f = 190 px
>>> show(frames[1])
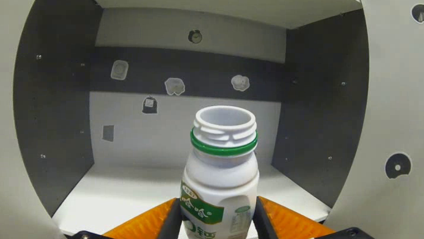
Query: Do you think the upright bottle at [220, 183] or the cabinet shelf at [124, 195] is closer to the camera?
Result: the upright bottle
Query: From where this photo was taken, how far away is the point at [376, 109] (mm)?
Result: ~206 mm
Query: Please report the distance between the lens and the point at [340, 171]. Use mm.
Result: ~280 mm
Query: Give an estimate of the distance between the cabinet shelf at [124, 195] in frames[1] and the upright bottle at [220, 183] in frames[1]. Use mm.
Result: ~311 mm
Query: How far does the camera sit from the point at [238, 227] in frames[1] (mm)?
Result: ~120 mm
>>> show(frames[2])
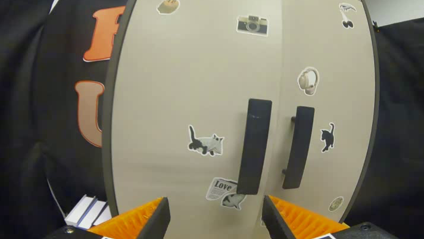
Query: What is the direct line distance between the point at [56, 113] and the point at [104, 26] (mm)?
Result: ~504 mm
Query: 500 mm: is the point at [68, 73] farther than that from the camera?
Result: yep
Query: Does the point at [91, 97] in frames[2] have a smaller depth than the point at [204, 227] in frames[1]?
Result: nope
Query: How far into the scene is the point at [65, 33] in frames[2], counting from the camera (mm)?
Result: ~649 mm
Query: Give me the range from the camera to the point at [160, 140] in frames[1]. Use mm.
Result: ~455 mm
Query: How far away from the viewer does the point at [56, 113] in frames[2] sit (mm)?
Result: ~652 mm
